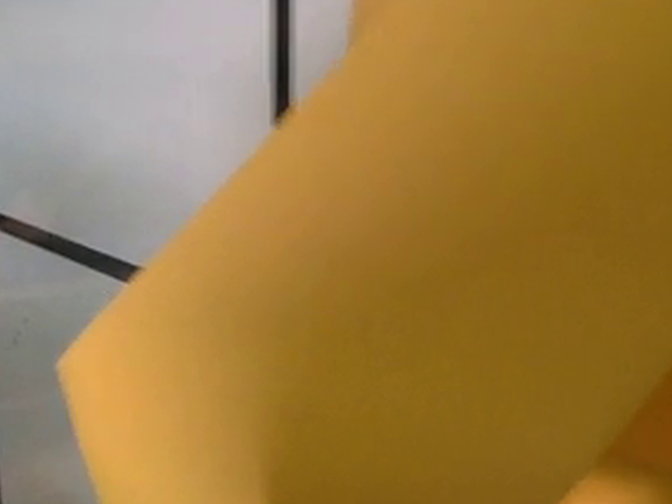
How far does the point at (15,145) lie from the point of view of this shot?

18.4 centimeters

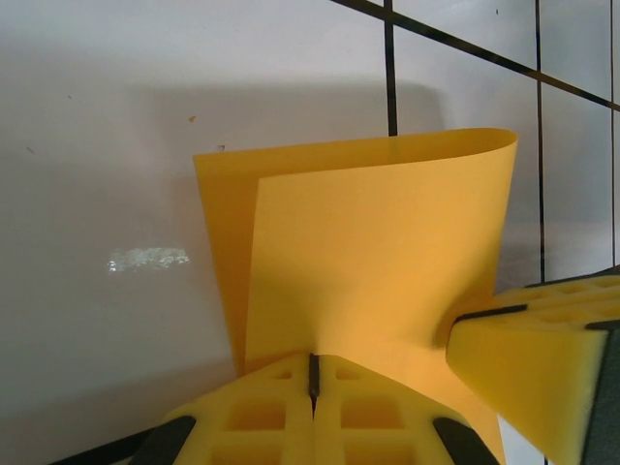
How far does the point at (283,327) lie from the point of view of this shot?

8.8 centimeters

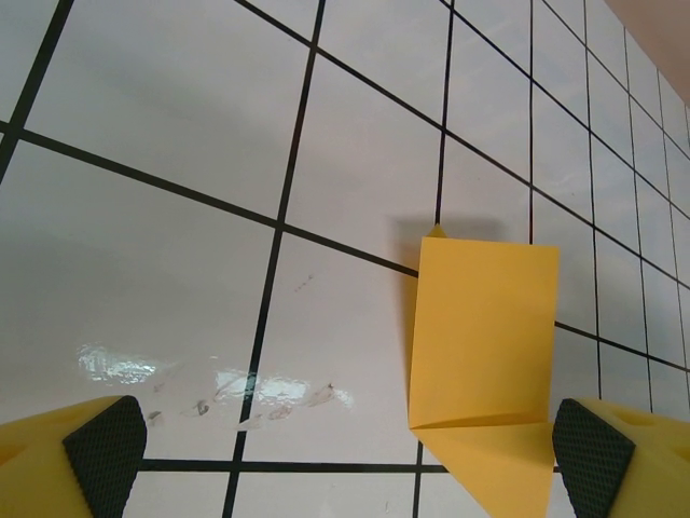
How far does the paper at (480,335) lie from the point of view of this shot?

22.8 centimeters

